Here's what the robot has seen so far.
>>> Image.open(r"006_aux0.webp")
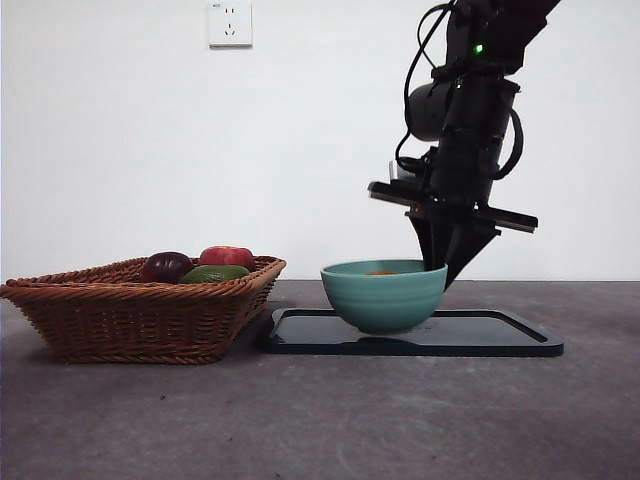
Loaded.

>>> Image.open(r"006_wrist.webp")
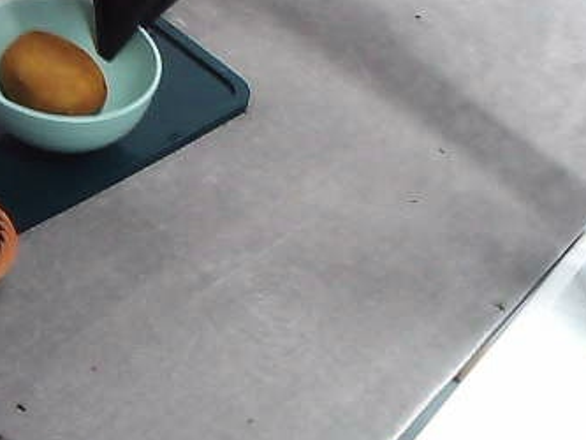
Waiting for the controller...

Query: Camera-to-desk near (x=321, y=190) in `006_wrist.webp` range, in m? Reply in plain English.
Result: The camera is separated from the desk near (x=321, y=190) in `006_wrist.webp` by 0.596 meters.
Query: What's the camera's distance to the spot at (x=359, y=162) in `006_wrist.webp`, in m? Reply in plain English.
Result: The picture puts the spot at (x=359, y=162) in `006_wrist.webp` at a depth of 0.630 meters.
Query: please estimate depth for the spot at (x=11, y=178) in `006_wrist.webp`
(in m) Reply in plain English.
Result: The range from the camera to the spot at (x=11, y=178) in `006_wrist.webp` is 0.528 meters.
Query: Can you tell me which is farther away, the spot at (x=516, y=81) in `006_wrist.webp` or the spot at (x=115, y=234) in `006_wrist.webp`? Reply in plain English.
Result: Between the spot at (x=516, y=81) in `006_wrist.webp` and the spot at (x=115, y=234) in `006_wrist.webp`, the object deeper in the scene is the spot at (x=516, y=81) in `006_wrist.webp`.
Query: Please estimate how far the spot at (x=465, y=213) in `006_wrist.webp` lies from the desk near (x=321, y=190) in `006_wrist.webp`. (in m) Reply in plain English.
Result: The Euclidean distance from the spot at (x=465, y=213) in `006_wrist.webp` to the desk near (x=321, y=190) in `006_wrist.webp` measures 0.117 meters.
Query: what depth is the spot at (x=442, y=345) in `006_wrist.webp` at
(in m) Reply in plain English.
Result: Seen from the camera, the spot at (x=442, y=345) in `006_wrist.webp` lies at a depth of 0.521 meters.
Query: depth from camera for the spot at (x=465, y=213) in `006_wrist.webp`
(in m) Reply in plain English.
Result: The spot at (x=465, y=213) in `006_wrist.webp` has a depth from the camera of 0.619 meters.
